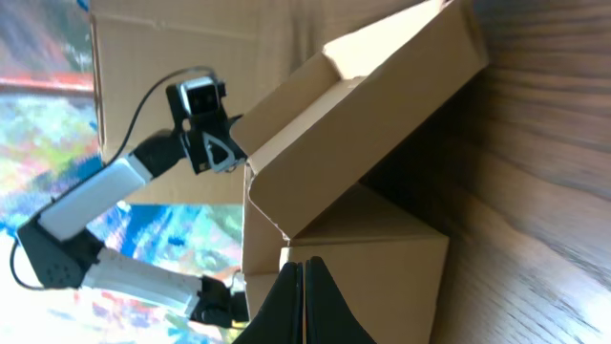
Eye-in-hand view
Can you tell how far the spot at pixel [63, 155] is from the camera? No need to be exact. 99 cm.
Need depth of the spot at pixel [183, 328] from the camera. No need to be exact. Close to 125 cm.
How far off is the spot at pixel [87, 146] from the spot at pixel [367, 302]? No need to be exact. Approximately 112 cm.
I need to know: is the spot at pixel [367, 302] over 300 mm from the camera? No.
